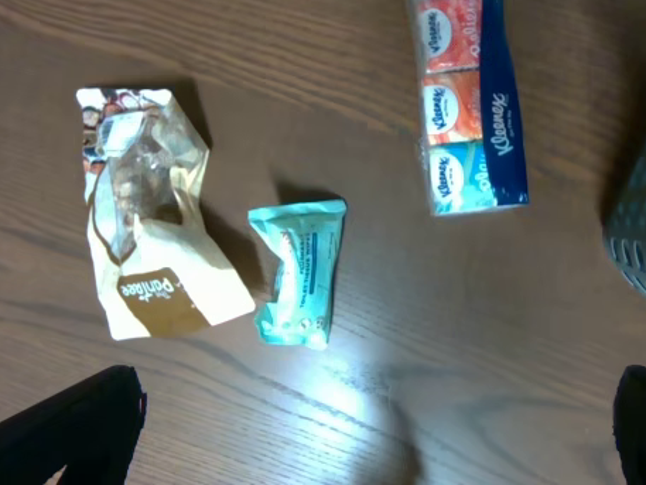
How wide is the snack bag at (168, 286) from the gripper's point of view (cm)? About 10.8 centimetres, judging by the image.
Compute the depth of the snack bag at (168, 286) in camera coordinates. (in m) 0.377 metres.
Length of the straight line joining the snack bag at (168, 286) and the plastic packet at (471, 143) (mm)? 267 millimetres
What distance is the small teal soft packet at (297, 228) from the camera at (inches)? 14.4 inches or so.
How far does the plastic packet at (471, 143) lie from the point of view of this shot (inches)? It's roughly 13.5 inches from the lens.
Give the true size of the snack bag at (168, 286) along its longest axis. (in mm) Roughly 225 millimetres.
